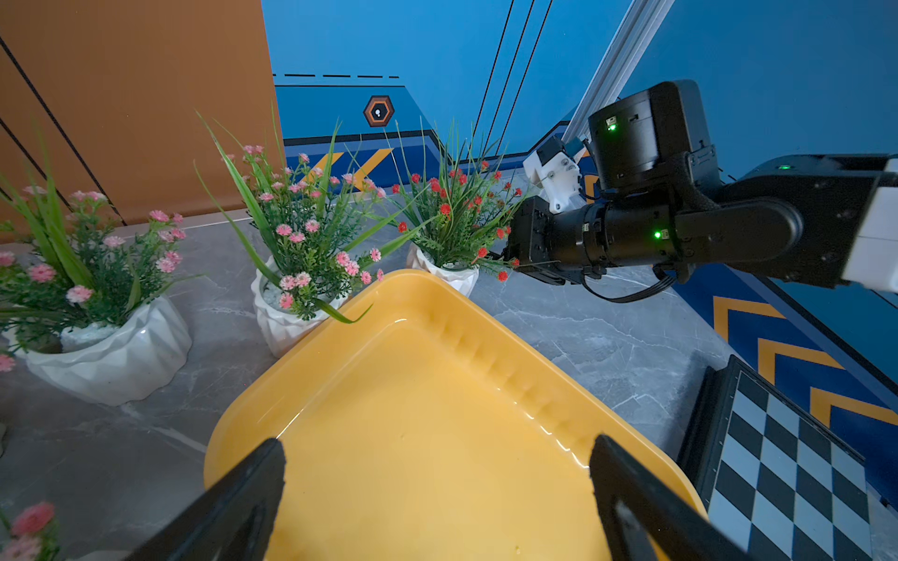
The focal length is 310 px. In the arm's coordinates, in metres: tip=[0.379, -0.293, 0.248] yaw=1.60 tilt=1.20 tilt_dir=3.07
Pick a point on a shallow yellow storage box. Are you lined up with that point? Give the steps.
Shallow yellow storage box: pixel (431, 425)
Where the gripper would land, going straight down: (374, 528)
Error right in the image ≈ 0.047 m
Error up in the image ≈ 0.080 m
Image right, in the arm's axes = (cos(yaw), sin(yaw)) = (cos(1.60), sin(1.60)) = (-0.029, 1.000)
Image up, in the arm's axes = (-sin(yaw), cos(yaw)) = (-1.000, -0.029)
Move = error right × image right + error up × image up = 0.047 × (-0.029, 1.000) + 0.080 × (-1.000, -0.029) = (-0.081, 0.045) m
New position = tip + move = (0.379, -0.293) + (-0.081, 0.045) = (0.298, -0.248) m
Distance to move = √((-0.081)² + 0.045²) = 0.093 m
Lined up (within 0.02 m)? 0.093 ≥ 0.02, so no
